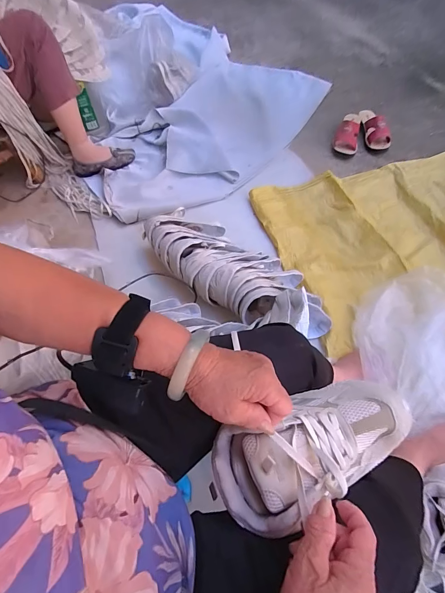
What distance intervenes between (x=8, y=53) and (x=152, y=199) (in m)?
0.534

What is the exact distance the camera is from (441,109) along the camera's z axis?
1.324m

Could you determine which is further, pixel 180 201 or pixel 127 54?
pixel 127 54

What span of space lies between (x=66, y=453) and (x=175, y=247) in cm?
63.0

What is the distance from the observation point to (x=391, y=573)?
32.7 cm

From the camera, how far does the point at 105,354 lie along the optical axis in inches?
10.75

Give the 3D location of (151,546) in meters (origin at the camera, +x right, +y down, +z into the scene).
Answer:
(-0.060, 0.212, 0.273)

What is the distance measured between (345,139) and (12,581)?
1347mm

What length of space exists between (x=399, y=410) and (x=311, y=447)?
112 millimetres

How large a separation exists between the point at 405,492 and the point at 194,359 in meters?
0.512

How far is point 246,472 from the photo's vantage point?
35.7 cm

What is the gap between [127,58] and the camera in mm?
1369

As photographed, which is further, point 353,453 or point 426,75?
point 426,75

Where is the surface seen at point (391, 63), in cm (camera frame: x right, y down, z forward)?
(76.6, -105.7, 145.7)

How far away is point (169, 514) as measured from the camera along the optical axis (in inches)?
12.61

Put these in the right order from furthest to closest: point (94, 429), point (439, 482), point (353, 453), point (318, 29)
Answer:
point (318, 29) > point (439, 482) > point (353, 453) > point (94, 429)

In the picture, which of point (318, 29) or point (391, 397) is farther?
point (318, 29)

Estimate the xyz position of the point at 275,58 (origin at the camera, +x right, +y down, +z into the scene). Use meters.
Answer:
(0.259, -1.169, 1.577)

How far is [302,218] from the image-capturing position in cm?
102.7

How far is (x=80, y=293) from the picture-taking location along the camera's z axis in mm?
271

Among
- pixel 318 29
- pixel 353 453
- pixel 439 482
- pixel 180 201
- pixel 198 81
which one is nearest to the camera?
pixel 353 453

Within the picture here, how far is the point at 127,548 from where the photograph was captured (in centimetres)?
24.6

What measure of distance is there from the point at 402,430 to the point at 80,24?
1383mm
